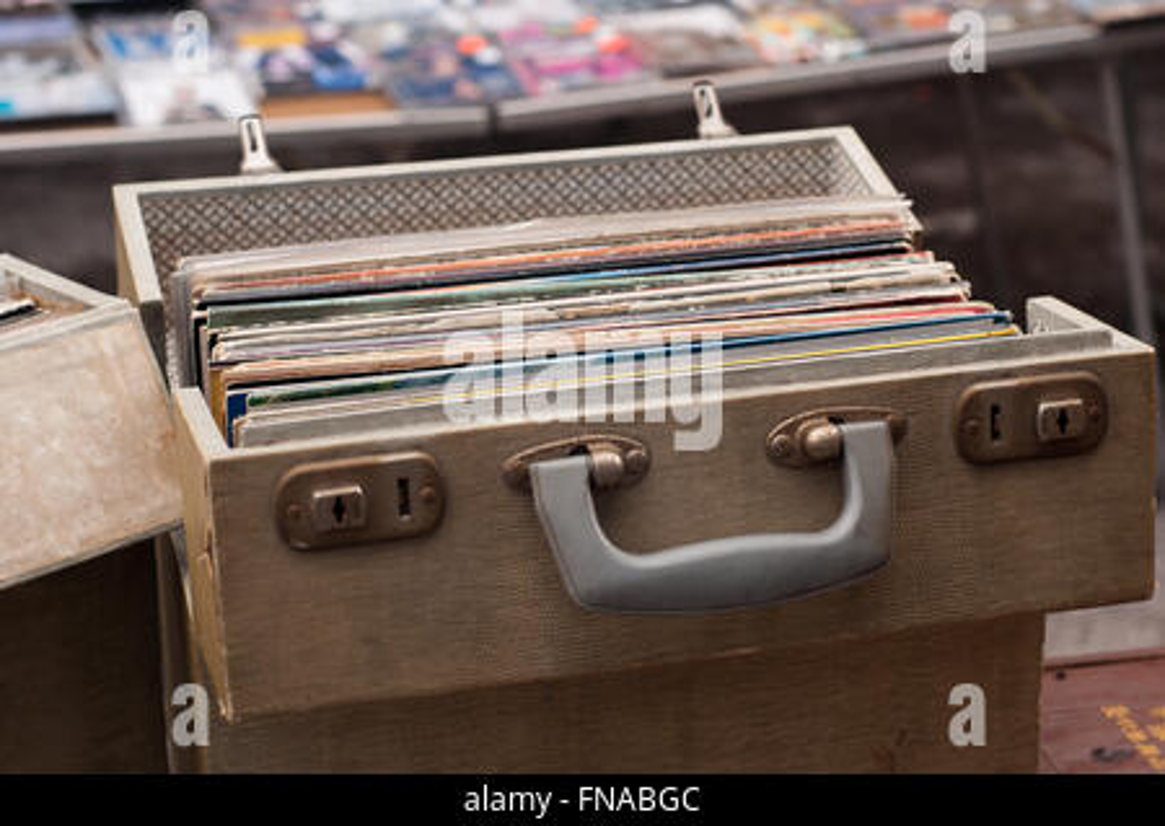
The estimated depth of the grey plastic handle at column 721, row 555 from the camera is 0.965 meters.
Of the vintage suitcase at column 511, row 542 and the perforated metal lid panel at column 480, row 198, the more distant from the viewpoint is the perforated metal lid panel.
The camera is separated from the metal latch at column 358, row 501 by 0.951 meters.
